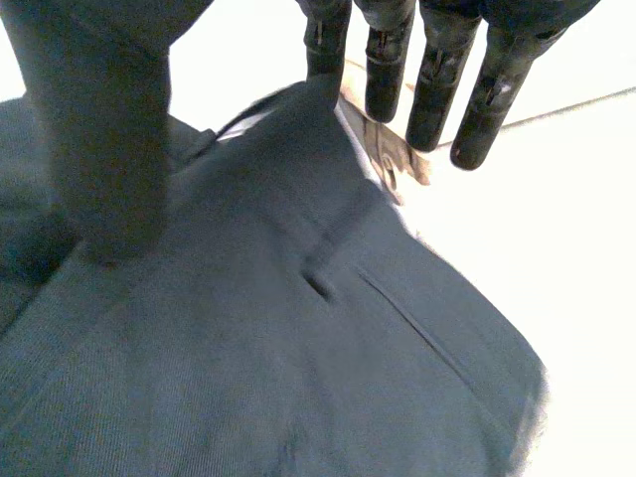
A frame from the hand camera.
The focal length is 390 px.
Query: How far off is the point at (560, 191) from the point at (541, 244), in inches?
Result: My estimate is 4.6 in.
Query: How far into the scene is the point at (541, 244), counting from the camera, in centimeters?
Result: About 65.5 cm.
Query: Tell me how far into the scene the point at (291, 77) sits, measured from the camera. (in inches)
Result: Depth: 15.8 in.
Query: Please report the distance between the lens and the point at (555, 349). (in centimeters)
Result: Somewhere near 55.7 cm.
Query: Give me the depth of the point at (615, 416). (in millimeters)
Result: 484 mm.
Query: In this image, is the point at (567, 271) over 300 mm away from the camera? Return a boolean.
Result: True
